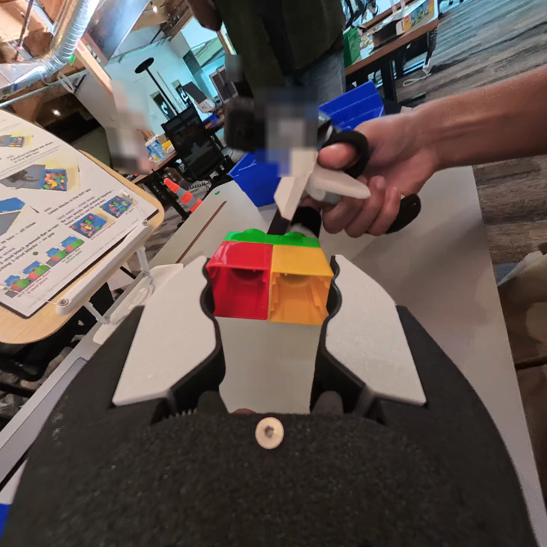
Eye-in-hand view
Question: Depth estimate for the grey table at x=420, y=310, please. Answer in mm.
Answer: The depth is 223 mm.

Question: Give me the depth of the red block at x=240, y=281. Answer in mm.
Answer: I'd estimate 130 mm.

Question: Which sits in front relative to the camera, the green two-stud block at x=272, y=238 or the blue bin at x=352, y=109?
Answer: It looks like the green two-stud block is nearer.

Question: Tell me which of the stand at x=109, y=266 and the orange block at x=298, y=287 is more distant from the lens.
Answer: The stand is further.

Question: How far off is point x=281, y=326 from whoever took this picture (mm)?
Answer: It's about 292 mm away.

